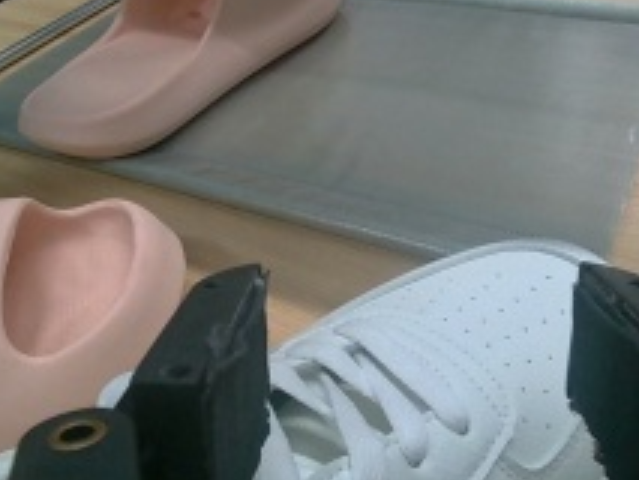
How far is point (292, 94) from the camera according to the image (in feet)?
1.350

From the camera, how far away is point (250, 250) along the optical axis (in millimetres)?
312

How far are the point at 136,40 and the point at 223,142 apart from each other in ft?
0.338

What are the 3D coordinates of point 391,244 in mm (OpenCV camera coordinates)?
(33, 2, 295)

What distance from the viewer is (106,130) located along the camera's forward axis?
356 mm

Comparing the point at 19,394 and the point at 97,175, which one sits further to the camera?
the point at 97,175

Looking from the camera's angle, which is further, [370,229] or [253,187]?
[253,187]

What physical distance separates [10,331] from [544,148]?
26.0 cm

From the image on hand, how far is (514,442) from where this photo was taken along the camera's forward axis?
14.9cm

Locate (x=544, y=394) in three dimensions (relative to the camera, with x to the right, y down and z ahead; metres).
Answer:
(0.058, 0.040, 0.162)

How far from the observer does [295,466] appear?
126 millimetres

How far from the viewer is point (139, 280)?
25.9 cm

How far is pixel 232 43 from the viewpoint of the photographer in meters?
0.407

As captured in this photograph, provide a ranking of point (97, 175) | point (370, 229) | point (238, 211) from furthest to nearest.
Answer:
point (97, 175)
point (238, 211)
point (370, 229)

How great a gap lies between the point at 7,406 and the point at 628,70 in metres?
0.361

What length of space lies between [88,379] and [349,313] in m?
0.114

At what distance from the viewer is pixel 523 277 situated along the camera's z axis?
0.644ft

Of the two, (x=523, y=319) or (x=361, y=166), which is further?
(x=361, y=166)

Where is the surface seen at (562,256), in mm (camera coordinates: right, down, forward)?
(77, 5, 201)

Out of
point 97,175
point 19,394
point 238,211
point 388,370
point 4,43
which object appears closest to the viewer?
point 388,370

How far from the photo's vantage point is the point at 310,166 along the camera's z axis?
1.153 ft

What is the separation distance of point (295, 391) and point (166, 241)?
0.143 meters

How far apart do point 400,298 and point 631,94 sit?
24.0 centimetres
